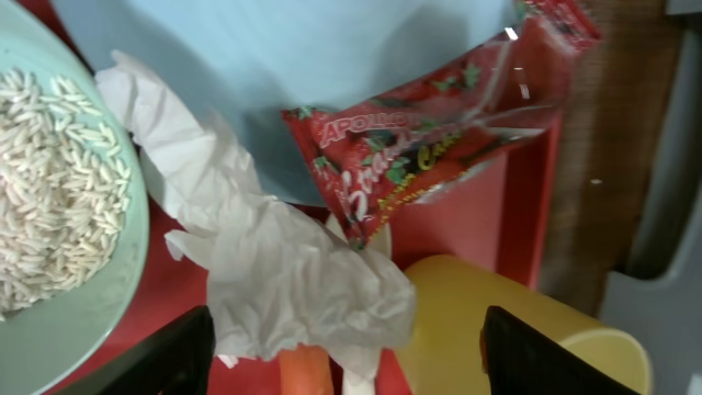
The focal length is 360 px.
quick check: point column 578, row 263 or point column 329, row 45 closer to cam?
Point column 329, row 45.
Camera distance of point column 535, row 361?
Roughly 0.069 m.
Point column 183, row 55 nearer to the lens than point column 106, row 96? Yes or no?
No.
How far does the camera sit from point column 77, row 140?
Roughly 0.117 m.
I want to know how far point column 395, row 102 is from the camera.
Roughly 0.131 m.
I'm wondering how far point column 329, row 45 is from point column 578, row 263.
Roughly 0.202 m.
